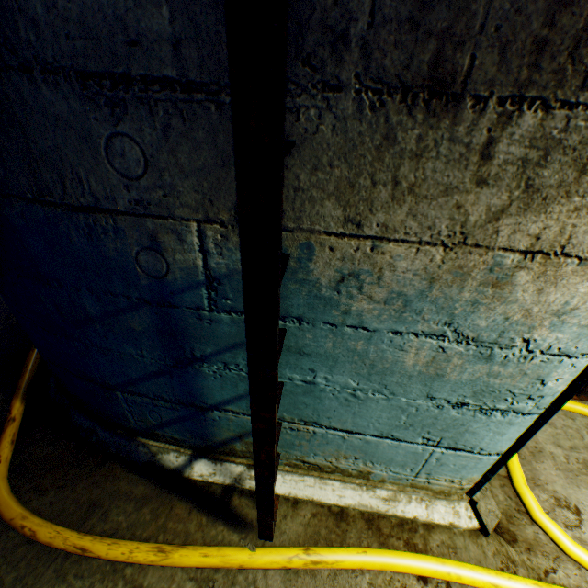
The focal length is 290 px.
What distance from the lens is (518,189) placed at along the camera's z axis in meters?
0.70

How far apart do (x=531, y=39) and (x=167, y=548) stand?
220 cm

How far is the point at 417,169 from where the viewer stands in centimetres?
70

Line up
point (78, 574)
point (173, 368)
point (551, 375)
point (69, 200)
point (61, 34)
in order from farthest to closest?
point (78, 574), point (173, 368), point (551, 375), point (69, 200), point (61, 34)

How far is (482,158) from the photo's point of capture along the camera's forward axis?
2.19 ft

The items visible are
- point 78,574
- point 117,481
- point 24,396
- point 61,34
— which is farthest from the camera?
point 24,396

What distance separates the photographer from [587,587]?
1443 mm

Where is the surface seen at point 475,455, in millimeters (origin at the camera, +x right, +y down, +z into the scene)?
(832, 739, 1348)

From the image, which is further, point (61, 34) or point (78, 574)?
point (78, 574)

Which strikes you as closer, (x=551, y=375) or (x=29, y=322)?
(x=551, y=375)

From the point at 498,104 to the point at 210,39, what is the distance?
24.1 inches

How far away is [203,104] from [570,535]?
264cm

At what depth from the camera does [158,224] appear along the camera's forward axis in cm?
89

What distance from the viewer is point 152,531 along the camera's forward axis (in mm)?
1536

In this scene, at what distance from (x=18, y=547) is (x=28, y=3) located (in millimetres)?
2203

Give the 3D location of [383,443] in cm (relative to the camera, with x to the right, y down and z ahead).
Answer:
(43, 71, 140)

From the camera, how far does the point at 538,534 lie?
161 centimetres

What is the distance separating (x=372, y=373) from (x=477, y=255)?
56 cm

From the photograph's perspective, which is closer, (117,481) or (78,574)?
(78,574)

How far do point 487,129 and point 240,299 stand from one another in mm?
804

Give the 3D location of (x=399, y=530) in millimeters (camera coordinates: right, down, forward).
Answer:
(570, 1281, 1592)

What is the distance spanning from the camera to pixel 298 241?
2.80 feet

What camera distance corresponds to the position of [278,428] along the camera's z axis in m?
1.38
